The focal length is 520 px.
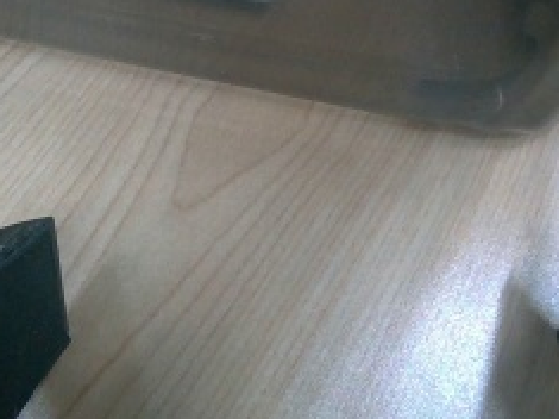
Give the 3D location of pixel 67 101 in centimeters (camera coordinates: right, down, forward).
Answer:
(-4.9, -2.5, 11.8)

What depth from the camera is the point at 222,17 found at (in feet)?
0.307

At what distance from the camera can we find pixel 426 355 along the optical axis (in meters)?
0.094

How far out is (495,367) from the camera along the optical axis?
0.094 meters

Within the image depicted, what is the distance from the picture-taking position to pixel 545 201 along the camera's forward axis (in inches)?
4.32

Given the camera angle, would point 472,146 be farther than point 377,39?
Yes

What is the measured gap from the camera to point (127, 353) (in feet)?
0.303

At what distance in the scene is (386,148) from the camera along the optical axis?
114mm

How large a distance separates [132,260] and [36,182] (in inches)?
1.12

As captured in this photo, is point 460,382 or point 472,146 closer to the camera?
point 460,382

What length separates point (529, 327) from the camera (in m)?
0.097

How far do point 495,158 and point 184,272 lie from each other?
0.071m

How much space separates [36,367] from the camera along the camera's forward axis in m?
0.075

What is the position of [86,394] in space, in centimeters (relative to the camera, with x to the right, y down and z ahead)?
(-3.4, 3.3, 8.9)

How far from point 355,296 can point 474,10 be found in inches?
2.08

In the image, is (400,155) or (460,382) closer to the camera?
(460,382)

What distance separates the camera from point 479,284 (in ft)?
0.331

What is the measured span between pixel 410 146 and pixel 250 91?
0.038m

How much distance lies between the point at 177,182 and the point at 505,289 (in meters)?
0.069

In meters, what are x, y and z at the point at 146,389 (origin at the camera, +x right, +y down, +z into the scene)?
(-0.024, 0.032, 0.090)
